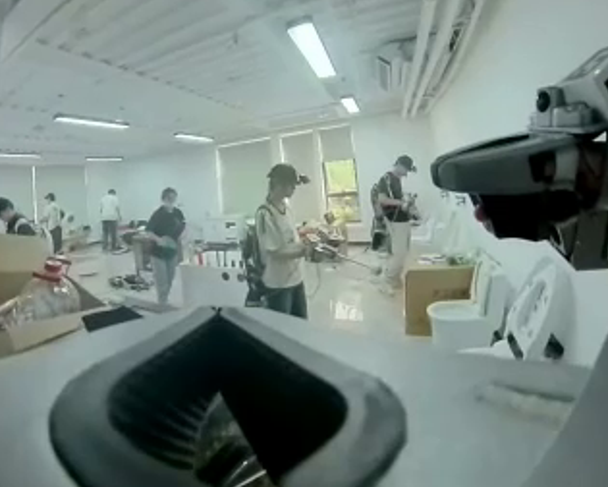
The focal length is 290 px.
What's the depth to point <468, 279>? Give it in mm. It's roughly 2583 mm from the lens.
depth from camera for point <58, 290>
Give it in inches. That's 33.7 in.
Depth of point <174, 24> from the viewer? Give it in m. Estimated at 1.607 m.
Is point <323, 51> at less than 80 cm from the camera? No
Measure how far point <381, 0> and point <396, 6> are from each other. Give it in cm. 19.8 cm or so.
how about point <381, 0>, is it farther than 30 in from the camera Yes
